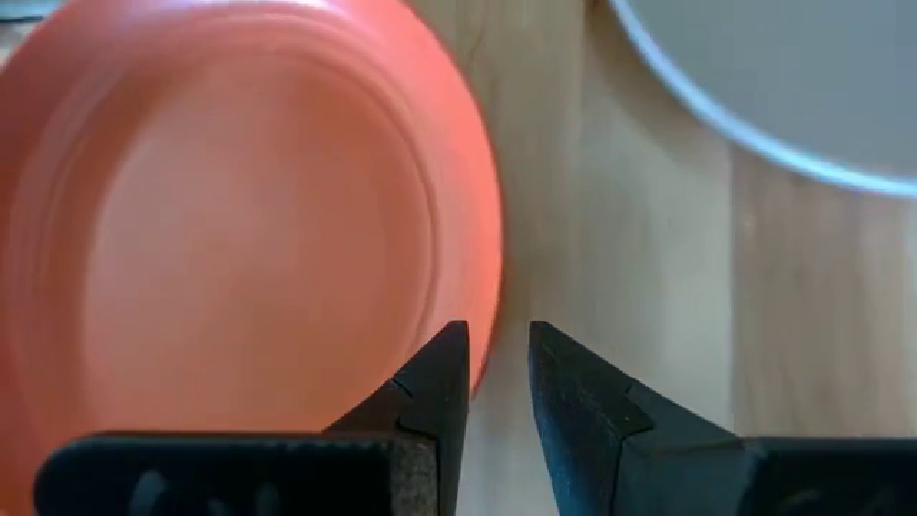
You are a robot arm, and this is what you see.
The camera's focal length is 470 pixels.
<question>Should the end effector go left or right so it's aligned with the round terracotta plate at <250, 195>?</question>
<answer>left</answer>
<question>Please tell me if, in the camera image, the end effector must shift up or down to be aimed at the round terracotta plate at <250, 195>.</question>
<answer>up</answer>
<question>What's the forward offset of the round terracotta plate at <250, 195> from the fingertips along the tool axis in centimetres?</question>
<answer>roughly 6.2 centimeters</answer>
